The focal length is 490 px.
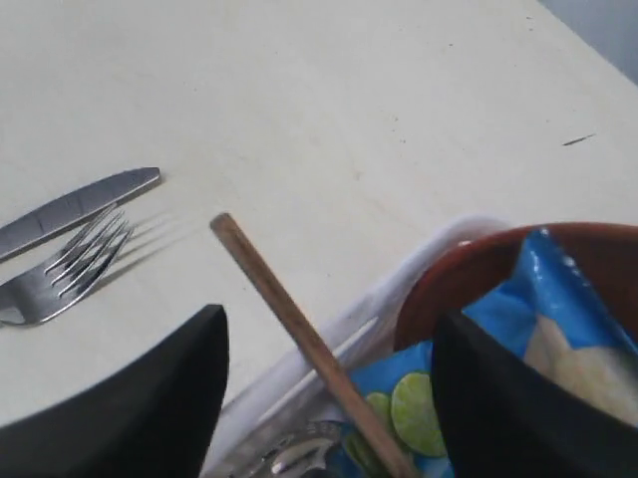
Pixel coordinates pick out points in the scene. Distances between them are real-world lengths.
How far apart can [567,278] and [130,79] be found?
243 mm

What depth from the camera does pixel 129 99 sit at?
0.27 m

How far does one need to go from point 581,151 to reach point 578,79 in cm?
5.8

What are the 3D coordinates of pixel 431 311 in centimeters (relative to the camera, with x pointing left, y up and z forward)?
(-4.8, -3.8, 20.8)

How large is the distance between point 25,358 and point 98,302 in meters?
0.04

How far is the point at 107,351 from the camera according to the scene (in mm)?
210

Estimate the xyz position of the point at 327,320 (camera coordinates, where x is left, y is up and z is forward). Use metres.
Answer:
(-0.004, -0.046, 0.225)

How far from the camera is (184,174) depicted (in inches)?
9.97

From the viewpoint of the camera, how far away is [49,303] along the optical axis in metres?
0.22

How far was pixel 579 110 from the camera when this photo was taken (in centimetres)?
30.1

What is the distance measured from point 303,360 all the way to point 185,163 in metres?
0.12

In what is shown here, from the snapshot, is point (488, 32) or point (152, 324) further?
point (488, 32)

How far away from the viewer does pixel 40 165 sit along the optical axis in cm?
24.7

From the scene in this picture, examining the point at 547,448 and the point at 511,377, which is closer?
the point at 547,448

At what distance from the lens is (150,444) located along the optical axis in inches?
2.73

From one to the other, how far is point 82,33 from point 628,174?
1.064 feet

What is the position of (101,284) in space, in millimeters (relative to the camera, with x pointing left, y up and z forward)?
(98, -29, 223)

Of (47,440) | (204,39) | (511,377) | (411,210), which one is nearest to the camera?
(47,440)

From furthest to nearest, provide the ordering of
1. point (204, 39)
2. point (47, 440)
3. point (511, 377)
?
point (204, 39)
point (511, 377)
point (47, 440)

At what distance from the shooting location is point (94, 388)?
77mm

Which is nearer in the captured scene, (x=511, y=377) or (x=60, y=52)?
(x=511, y=377)

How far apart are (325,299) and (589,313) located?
0.395 feet

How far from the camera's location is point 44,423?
0.214ft
